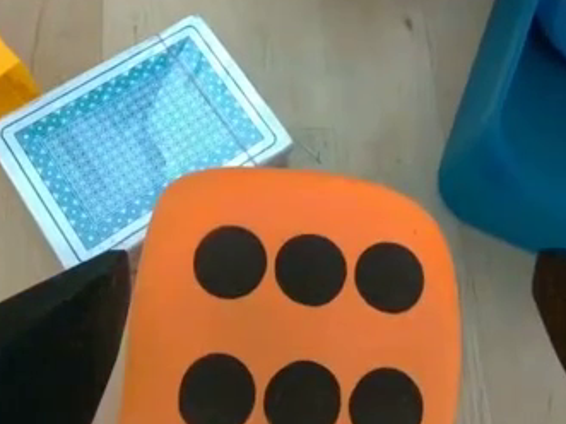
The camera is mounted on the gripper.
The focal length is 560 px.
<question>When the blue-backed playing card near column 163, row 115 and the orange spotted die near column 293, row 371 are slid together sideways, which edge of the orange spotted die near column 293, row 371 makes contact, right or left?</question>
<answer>left</answer>
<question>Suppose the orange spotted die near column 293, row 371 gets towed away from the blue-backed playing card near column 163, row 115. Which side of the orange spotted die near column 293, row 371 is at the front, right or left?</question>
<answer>right</answer>
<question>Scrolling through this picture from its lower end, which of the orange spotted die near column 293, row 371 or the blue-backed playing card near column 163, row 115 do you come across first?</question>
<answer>the orange spotted die</answer>
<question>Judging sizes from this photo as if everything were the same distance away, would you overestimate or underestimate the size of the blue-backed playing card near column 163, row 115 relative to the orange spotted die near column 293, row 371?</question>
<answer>underestimate</answer>
